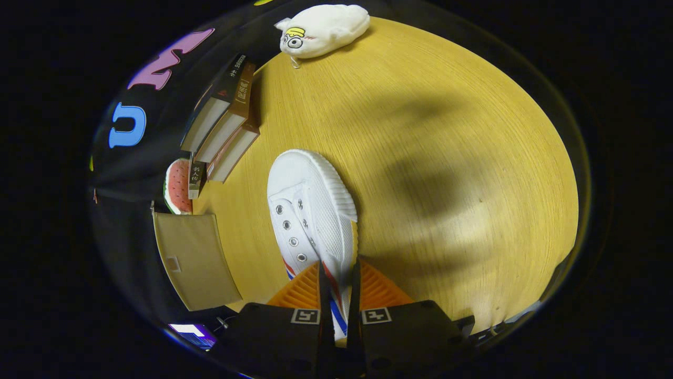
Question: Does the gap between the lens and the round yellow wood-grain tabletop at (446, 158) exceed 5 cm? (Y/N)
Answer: Y

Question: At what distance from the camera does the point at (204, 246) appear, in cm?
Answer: 29.3 cm

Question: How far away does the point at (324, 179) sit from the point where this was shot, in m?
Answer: 0.142 m

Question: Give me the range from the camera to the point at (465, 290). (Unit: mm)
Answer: 109 mm

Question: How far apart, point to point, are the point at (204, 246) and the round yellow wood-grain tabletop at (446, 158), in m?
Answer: 0.477 m

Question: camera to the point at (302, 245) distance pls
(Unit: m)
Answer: 0.149 m

